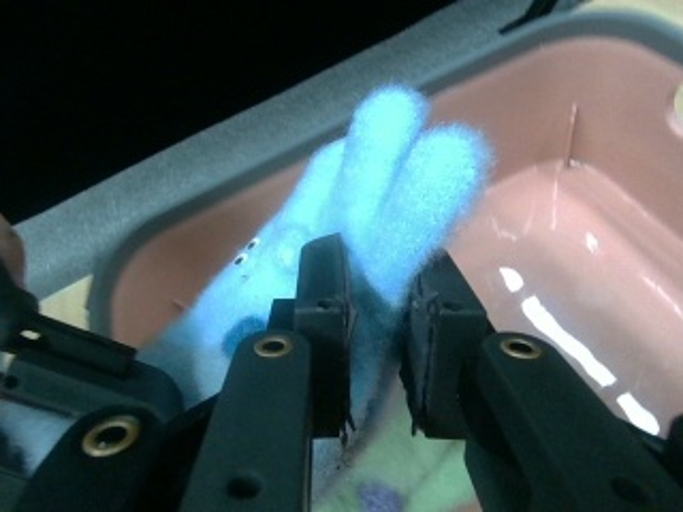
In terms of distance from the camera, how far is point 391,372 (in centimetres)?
9.2

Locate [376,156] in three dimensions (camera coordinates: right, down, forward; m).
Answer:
(0.007, -0.021, 0.100)

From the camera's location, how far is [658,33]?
0.625 feet

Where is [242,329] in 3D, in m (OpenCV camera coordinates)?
(-0.021, 0.015, 0.097)

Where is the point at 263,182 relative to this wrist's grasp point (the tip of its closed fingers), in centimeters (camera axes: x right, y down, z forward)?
(-4.1, -4.1, 10.6)

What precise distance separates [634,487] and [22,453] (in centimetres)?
10.9

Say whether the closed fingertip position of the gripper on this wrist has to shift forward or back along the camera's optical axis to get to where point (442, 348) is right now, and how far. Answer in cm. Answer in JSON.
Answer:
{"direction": "back", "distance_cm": 3.7}

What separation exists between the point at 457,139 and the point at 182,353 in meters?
0.072

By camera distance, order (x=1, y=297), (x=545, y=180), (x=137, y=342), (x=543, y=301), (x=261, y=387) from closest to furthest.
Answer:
1. (x=261, y=387)
2. (x=1, y=297)
3. (x=137, y=342)
4. (x=543, y=301)
5. (x=545, y=180)

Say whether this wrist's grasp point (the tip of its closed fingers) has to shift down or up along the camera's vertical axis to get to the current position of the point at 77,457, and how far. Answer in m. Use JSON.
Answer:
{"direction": "down", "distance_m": 0.016}

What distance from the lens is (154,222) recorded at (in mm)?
214

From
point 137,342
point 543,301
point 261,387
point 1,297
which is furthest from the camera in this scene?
point 543,301

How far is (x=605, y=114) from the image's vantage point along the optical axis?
0.766 feet

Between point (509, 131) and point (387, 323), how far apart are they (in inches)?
7.68

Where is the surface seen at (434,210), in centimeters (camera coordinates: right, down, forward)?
(1.8, -0.9, 9.1)

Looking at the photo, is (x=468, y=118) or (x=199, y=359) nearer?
(x=199, y=359)

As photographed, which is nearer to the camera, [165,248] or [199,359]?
[199,359]

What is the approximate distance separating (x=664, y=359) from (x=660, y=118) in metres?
0.105

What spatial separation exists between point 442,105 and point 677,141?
0.102 metres

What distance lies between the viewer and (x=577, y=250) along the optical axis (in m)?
0.242

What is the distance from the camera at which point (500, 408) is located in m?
0.062

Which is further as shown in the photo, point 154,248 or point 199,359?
point 154,248

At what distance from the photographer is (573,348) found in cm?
21.6

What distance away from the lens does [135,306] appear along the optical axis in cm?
21.2

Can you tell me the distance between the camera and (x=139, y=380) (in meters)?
0.101

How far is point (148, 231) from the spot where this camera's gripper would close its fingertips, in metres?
0.140

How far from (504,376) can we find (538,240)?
20.6 centimetres
